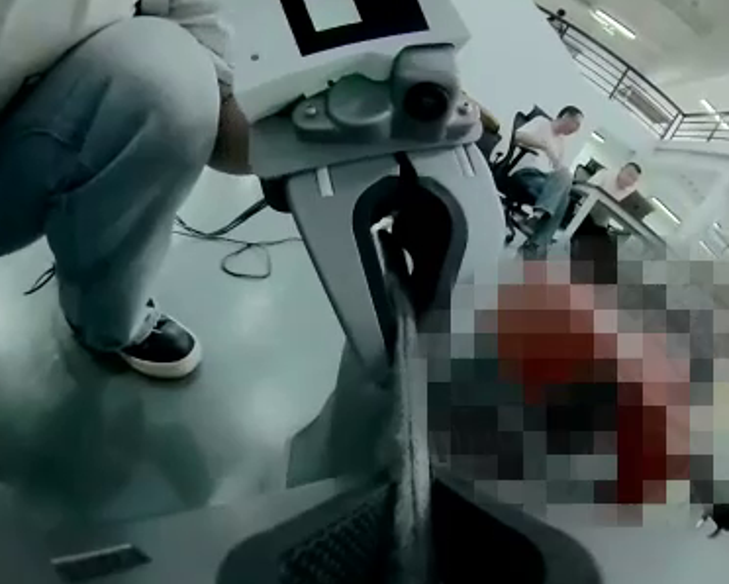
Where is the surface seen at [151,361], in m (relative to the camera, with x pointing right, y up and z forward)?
(-0.350, -0.104, 0.437)

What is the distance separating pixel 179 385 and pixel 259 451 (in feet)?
0.59

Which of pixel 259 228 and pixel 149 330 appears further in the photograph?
pixel 259 228

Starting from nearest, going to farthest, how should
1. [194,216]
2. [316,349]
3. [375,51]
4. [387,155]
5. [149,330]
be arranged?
[375,51] → [387,155] → [149,330] → [316,349] → [194,216]

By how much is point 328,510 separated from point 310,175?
122 millimetres

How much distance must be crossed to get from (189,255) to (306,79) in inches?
29.64

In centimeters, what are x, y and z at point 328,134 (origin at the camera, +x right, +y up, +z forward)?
(-1.7, 6.6, 11.9)

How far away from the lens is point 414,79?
0.10m

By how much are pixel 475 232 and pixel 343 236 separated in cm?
5.9

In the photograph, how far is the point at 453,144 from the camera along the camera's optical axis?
0.13m

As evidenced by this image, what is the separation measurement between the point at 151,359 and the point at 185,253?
375mm

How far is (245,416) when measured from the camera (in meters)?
0.46

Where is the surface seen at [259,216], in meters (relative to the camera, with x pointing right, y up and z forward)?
(-0.358, 0.256, 1.000)

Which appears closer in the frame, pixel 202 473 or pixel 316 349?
pixel 202 473

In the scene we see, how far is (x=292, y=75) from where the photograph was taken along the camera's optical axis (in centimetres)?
10.7

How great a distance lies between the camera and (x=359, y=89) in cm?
11.4

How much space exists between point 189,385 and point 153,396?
2.42 inches

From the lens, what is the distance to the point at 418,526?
7.7 centimetres

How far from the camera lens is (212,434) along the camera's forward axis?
0.42 m

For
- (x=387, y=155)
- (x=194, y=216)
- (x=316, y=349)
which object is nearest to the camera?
(x=387, y=155)

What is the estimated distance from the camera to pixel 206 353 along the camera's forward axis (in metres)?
0.53

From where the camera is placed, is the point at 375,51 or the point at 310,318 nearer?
the point at 375,51

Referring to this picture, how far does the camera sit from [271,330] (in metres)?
0.63
